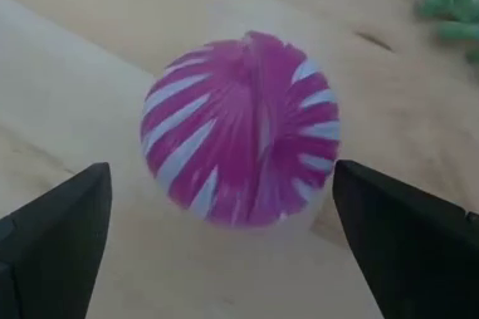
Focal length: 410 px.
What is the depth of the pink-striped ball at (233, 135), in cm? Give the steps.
True size ≈ 5.3 cm
Edge pixels: (151, 170), (333, 95)
Apparent size = √((333 − 151)² + (170 − 95)²) = 197 px
Depth = focal length × true size ÷ apparent size = 410 × 5.3 ÷ 197 = 11.0 cm
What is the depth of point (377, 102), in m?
0.133
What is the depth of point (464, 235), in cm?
6.5
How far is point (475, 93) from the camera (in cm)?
12.8
